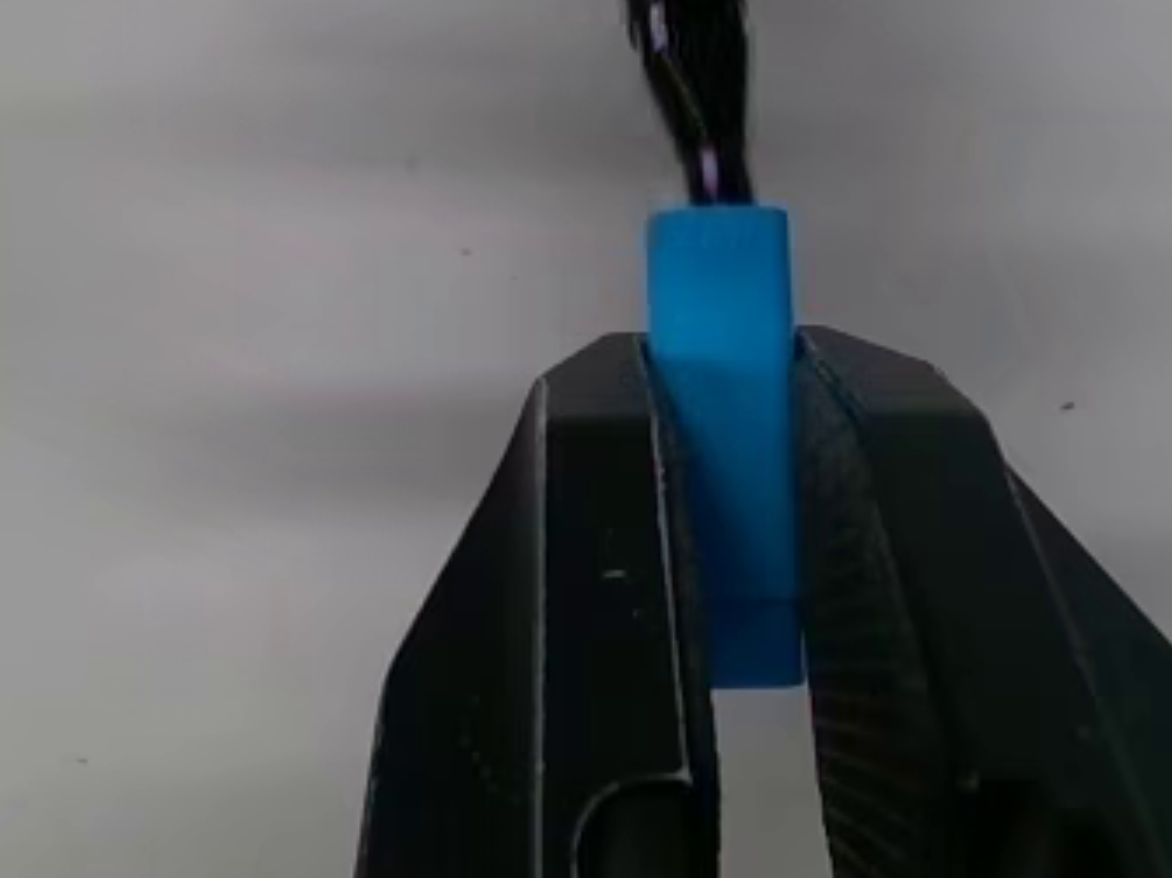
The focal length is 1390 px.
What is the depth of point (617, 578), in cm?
6.8
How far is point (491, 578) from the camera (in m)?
0.07
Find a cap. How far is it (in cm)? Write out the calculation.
Location: (718, 386)
Edges: (719, 204), (730, 687)
Apparent span = √((730 − 719)² + (687 − 204)²) = 483 px
Physical span ≈ 3.3 cm
Distance = focal length × physical span / apparent span = 1390 × 3.3 / 483 = 9.5 cm
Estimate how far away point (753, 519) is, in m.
0.09
